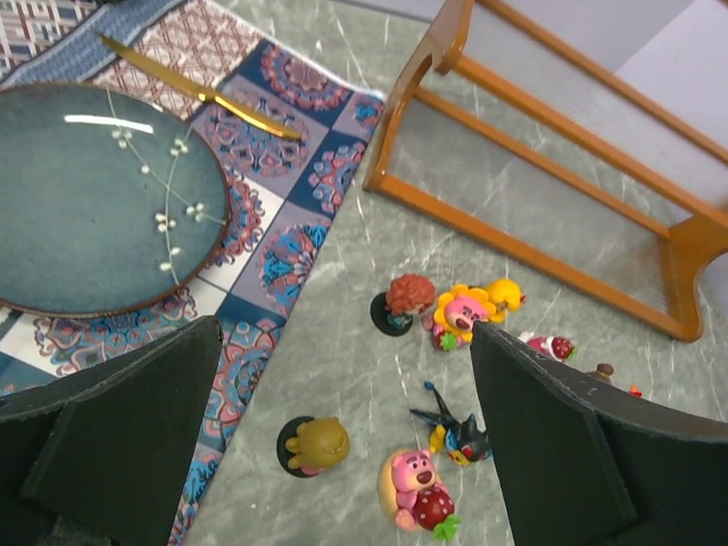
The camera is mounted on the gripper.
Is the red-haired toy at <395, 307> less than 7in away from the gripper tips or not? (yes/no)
no
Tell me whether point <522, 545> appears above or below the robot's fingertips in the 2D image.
below
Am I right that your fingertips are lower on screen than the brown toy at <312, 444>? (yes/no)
no
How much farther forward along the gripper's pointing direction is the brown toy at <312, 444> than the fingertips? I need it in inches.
1.0
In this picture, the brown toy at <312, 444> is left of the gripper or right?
left
